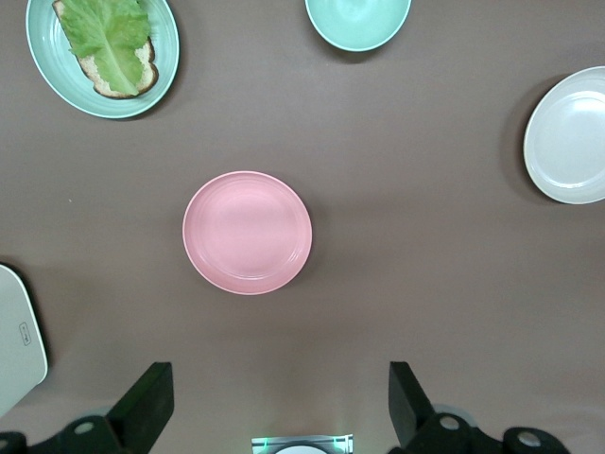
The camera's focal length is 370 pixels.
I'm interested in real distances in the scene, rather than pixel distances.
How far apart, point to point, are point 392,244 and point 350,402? It comes to 31.3 cm.
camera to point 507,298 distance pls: 62.5 cm, roughly.
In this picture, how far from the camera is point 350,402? Point 350,402 sits about 67.7 cm away.
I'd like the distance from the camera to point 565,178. Point 565,178 sits about 55.9 cm away.
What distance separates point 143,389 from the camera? Close to 12.6 cm.
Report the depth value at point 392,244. 59.7 cm.
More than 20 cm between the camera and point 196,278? yes
